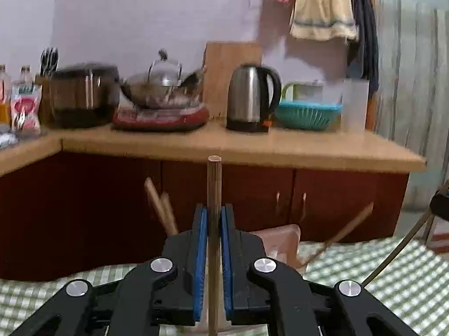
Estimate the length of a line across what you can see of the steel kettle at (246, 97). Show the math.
Real size: about 17.7 cm
Endpoints: (227, 96), (280, 100)
Size in the image = sqrt((280 - 227)^2 + (100 - 96)^2) = 53 px
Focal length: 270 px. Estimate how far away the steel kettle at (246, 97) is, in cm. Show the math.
Depth = focal length * real size / size in the image = 270 * 17.7 / 53 = 90.2 cm
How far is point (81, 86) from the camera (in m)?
0.862
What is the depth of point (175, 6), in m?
1.171
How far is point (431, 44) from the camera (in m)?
1.211
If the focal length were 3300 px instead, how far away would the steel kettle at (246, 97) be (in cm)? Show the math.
Depth = focal length * real size / size in the image = 3300 * 17.7 / 53 = 1102.1 cm
